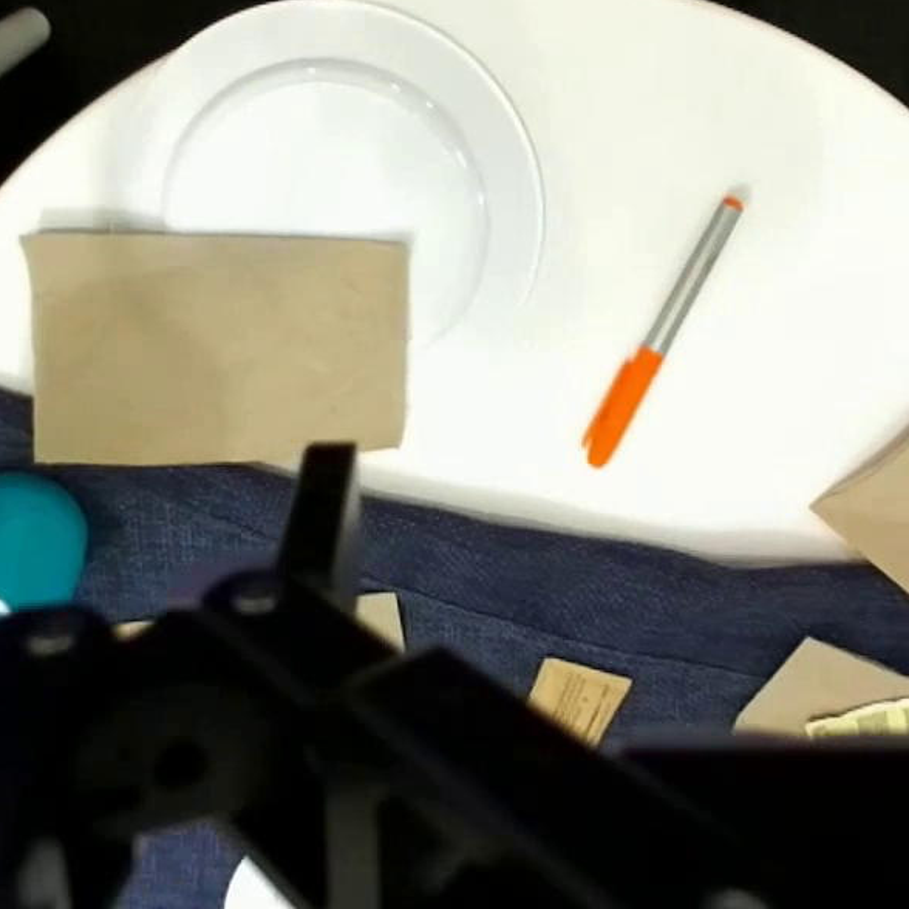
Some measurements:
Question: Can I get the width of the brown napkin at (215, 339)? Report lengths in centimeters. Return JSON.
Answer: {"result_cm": 10.3}

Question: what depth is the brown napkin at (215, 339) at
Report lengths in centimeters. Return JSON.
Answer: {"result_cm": 49.7}

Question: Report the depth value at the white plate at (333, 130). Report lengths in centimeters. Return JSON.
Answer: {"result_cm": 47.2}

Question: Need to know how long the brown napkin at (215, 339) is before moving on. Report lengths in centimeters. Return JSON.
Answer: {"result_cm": 16.2}

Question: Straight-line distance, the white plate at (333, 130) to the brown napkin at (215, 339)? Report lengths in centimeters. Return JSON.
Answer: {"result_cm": 10.5}

